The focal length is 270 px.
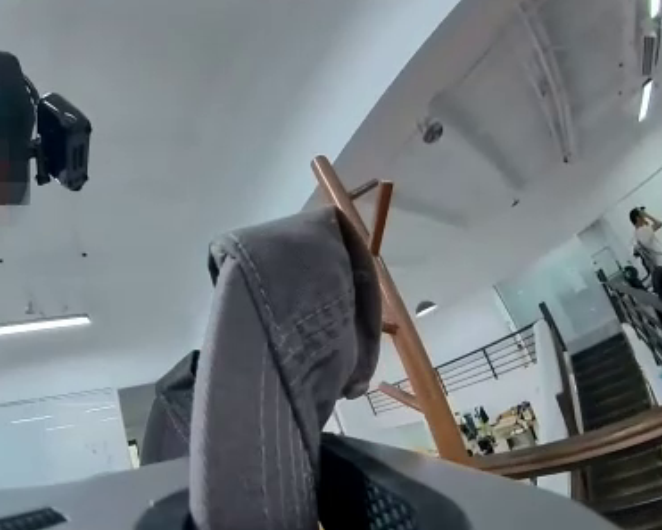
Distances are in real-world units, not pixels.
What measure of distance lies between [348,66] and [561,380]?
474.3 cm

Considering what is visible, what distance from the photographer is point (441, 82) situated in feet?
2.809

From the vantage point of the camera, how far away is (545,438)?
7.572 feet

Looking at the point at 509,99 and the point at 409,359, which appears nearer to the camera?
the point at 409,359

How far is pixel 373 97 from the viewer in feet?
2.811

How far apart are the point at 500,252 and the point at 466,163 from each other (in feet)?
9.881

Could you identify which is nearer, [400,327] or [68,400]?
[400,327]

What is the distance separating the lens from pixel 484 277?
616.1 cm

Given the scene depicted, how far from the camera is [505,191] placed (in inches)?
172.03

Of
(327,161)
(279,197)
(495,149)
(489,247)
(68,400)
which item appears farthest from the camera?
(489,247)

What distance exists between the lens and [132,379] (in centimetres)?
292.4

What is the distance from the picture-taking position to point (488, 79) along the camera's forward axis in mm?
2479

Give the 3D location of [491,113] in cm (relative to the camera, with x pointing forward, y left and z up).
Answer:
(294.8, -196.6, 191.1)

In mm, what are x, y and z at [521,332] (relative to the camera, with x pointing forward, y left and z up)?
(5149, -4207, -1351)

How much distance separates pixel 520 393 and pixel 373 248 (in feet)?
21.840

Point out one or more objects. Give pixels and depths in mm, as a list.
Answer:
- rack (393, 304): 323 mm

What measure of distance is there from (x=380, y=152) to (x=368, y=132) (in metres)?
0.133

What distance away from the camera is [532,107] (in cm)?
299.8
